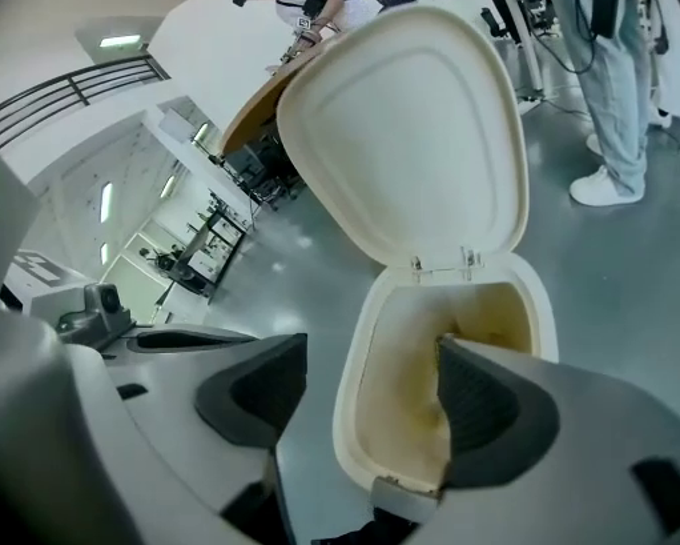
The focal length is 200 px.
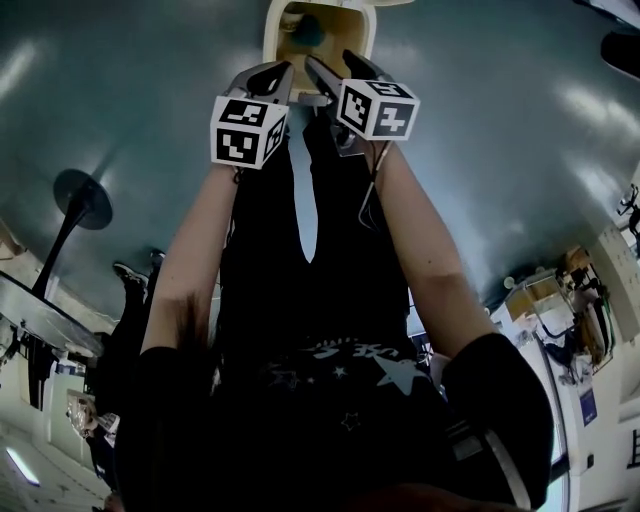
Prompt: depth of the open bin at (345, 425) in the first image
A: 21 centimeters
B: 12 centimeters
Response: A: 21 centimeters

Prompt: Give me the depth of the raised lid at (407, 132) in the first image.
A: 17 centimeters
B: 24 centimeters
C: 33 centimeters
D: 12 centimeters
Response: D: 12 centimeters

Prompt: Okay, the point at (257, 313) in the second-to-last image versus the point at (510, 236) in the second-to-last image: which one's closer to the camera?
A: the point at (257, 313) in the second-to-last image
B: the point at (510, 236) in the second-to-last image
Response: B: the point at (510, 236) in the second-to-last image

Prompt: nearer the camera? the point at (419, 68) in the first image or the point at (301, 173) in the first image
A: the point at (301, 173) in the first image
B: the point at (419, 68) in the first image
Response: B: the point at (419, 68) in the first image

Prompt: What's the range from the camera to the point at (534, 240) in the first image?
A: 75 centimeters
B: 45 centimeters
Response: B: 45 centimeters

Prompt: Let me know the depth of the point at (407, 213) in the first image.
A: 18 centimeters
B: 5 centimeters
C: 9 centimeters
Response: A: 18 centimeters

